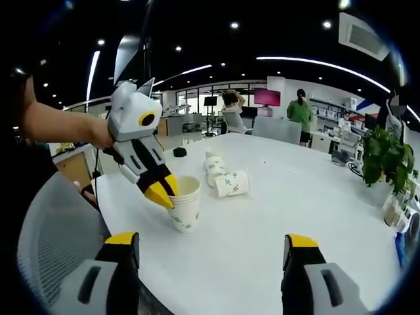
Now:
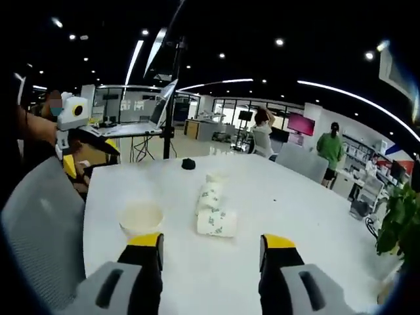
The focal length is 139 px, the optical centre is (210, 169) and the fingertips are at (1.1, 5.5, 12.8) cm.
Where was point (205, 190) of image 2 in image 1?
[209, 164]
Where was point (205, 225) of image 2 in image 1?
[224, 187]
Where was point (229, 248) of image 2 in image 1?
[247, 203]
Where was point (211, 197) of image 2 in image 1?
[218, 167]
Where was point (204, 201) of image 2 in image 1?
[213, 171]
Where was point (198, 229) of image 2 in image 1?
[219, 192]
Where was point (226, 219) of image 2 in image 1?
[238, 177]
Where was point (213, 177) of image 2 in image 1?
[212, 152]
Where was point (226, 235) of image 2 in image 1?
[241, 191]
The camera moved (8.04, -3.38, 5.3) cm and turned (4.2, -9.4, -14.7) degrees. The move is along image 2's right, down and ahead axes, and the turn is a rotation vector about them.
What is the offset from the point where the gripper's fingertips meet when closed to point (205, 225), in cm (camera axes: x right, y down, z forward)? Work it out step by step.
Match in image 1: (224, 187)
Lens distortion: small
Without the rotation = (224, 187) rotated by (-4.2, 9.4, 14.7) degrees = (241, 204)
Parallax in x = 241 - 205 = 36 px
Pixels from centre = 241 - 210 = 31 px
Depth = (focal length * move right - pixels from centre * move ahead) / parallax = (139 * 8.04 - 31 * 5.3) / 36 = (1117.56 - 164.3) / 36 = 953.26 / 36 = 26.5 cm
Right of the camera ~ -1.0 cm
Down from the camera ~ 11.5 cm
Offset = (right, down, depth) - fingertips = (-1.0, 11.5, 26.5) - (1.1, 5.5, 12.8) = (-2.1, 6.0, 13.7) cm
Would closing now pinch that exact spot? no
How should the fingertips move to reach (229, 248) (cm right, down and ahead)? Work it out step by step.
Match in image 1: (247, 203)
Lens distortion: significant, but it mostly cancels in the depth
Without the rotation = (247, 203) rotated by (-4.2, 9.4, 14.7) degrees = (261, 228)
Parallax in x = 261 - 229 = 32 px
Pixels from centre = 261 - 210 = 51 px
Depth = (focal length * move right - pixels from centre * move ahead) / parallax = (139 * 8.04 - 51 * 5.3) / 32 = (1117.56 - 270.3) / 32 = 847.26 / 32 = 26.5 cm
Right of the camera ~ 4.1 cm
Down from the camera ~ 17.3 cm
Offset = (right, down, depth) - fingertips = (4.1, 17.3, 26.5) - (1.1, 5.5, 12.8) = (3.0, 11.8, 13.7) cm
Would closing now pinch that exact spot? no
